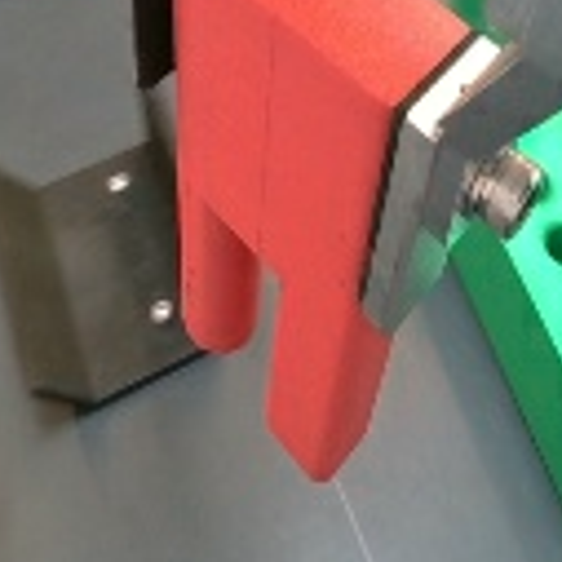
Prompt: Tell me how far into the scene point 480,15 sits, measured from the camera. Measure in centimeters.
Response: It's 39.4 cm away.

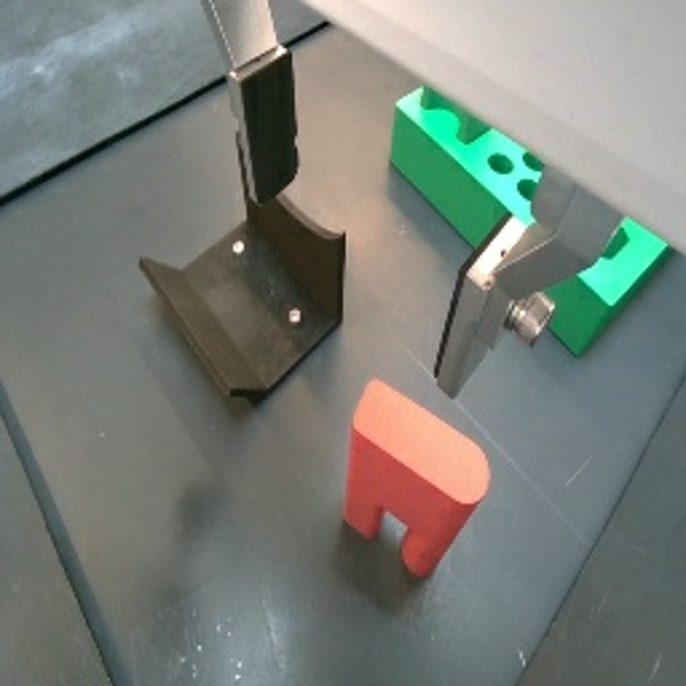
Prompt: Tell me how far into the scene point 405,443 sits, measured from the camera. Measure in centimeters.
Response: It's 18.9 cm away.

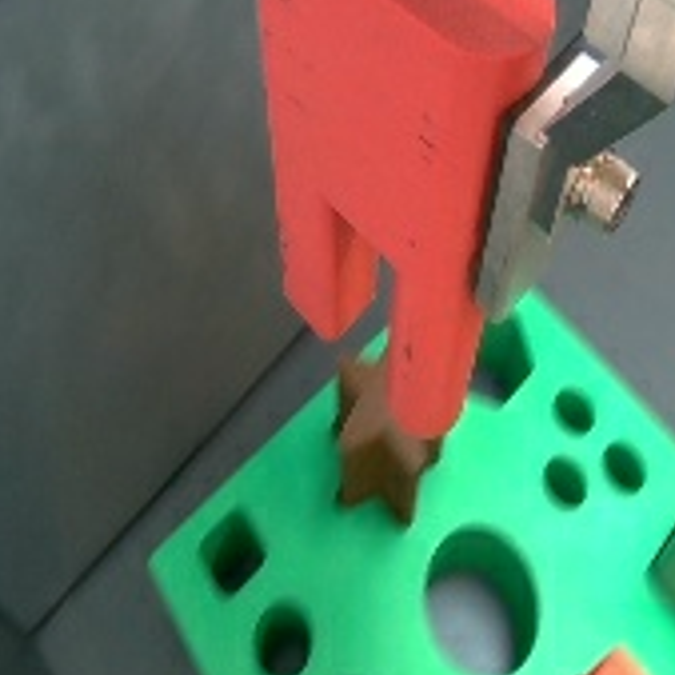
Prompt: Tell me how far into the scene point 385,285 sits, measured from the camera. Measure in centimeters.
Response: It's 42.6 cm away.

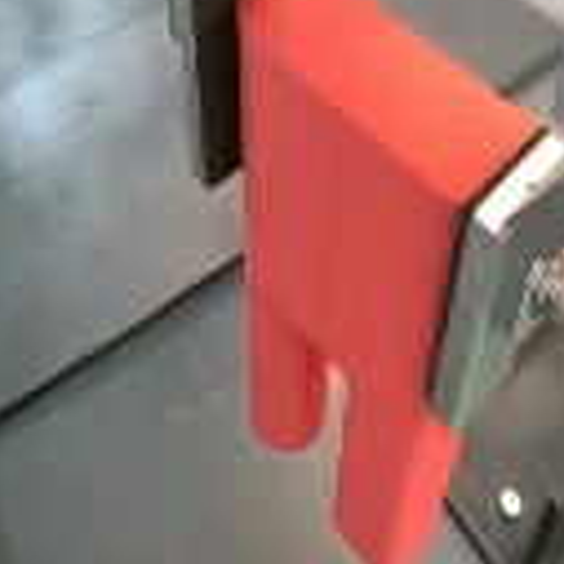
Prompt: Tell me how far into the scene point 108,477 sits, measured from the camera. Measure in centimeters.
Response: It's 37.5 cm away.

